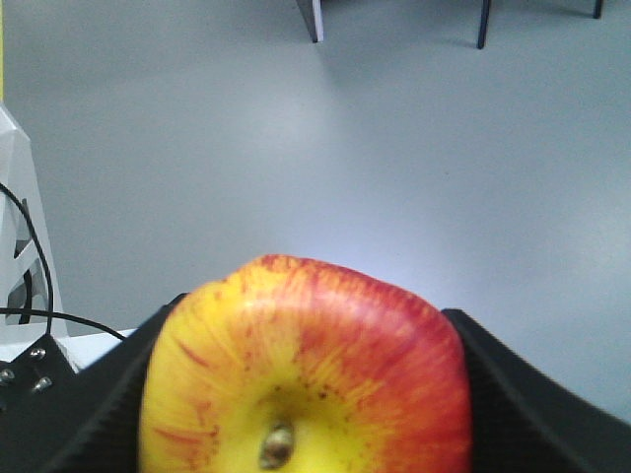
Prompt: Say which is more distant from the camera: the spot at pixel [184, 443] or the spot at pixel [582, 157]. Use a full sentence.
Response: Between the spot at pixel [184, 443] and the spot at pixel [582, 157], the more distant from the lens is the spot at pixel [582, 157].

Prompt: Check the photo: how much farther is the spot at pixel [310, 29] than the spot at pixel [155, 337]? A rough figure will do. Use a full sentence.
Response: In this image, the spot at pixel [310, 29] is behind the spot at pixel [155, 337] by roughly 5 ft.

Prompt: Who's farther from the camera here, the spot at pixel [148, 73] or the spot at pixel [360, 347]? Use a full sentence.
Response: Of the spot at pixel [148, 73] and the spot at pixel [360, 347], the one with the larger depth is the spot at pixel [148, 73].

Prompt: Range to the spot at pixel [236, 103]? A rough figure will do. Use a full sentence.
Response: The spot at pixel [236, 103] has a depth from the camera of 5 ft.

